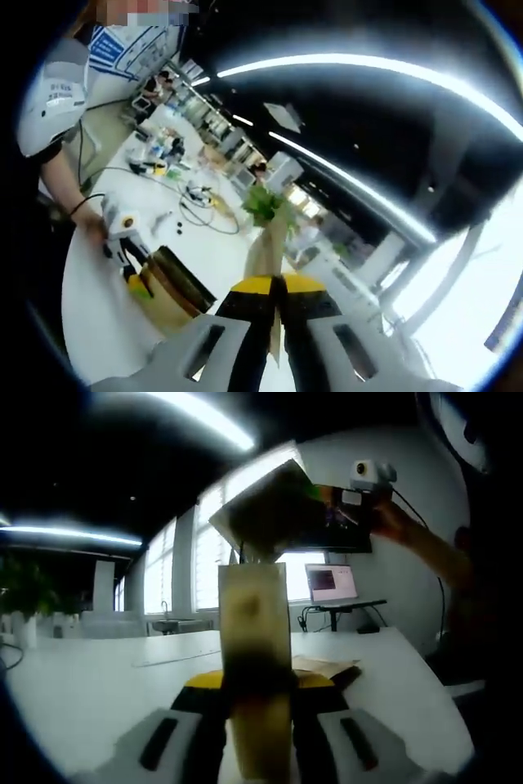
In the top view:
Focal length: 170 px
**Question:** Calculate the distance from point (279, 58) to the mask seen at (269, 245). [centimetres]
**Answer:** I get 284.2 centimetres.

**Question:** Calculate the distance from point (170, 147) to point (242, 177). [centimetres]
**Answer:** I get 284.3 centimetres.

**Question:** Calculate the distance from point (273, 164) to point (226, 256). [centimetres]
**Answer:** I get 532.5 centimetres.

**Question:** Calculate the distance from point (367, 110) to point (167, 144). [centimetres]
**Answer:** I get 263.4 centimetres.

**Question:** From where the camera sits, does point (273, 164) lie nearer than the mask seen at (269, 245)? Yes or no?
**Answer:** No

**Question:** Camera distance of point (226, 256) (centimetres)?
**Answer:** I'd estimate 68.0 centimetres.

